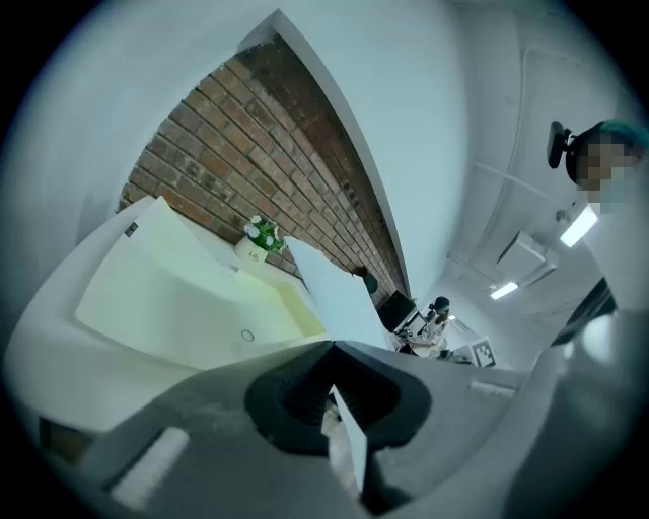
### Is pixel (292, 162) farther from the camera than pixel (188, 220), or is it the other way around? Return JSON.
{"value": "pixel (292, 162)"}

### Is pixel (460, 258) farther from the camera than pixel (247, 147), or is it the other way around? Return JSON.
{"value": "pixel (460, 258)"}

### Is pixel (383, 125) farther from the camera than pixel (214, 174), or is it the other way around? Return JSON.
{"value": "pixel (383, 125)"}

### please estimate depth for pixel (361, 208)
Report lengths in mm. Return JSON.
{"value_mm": 887}

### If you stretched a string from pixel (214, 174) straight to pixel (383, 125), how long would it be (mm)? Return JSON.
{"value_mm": 671}

